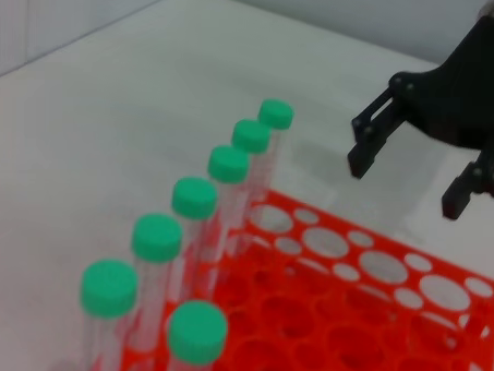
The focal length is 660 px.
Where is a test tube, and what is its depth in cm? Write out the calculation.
Position in the image: (199, 322)
Endpoints: (168, 337), (226, 339)
Size in the image = sqrt((226 - 168)**2 + (339 - 337)**2) = 58 px
True size ~ 2.0 cm
Distance from the camera = focal length * true size / size in the image = 660 * 2.0 / 58 = 22.8 cm
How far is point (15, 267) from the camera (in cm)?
40.6
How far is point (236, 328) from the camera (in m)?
0.34
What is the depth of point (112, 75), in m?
0.66
